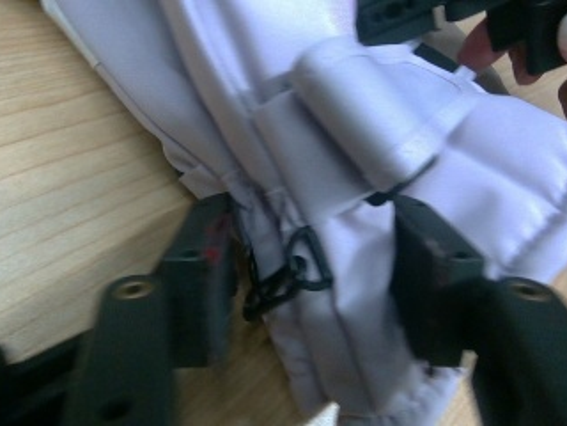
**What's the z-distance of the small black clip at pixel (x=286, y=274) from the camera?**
3.4 inches.

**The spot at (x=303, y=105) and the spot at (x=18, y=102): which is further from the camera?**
The spot at (x=18, y=102).

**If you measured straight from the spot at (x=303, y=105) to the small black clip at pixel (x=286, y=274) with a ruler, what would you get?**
1.5 inches.

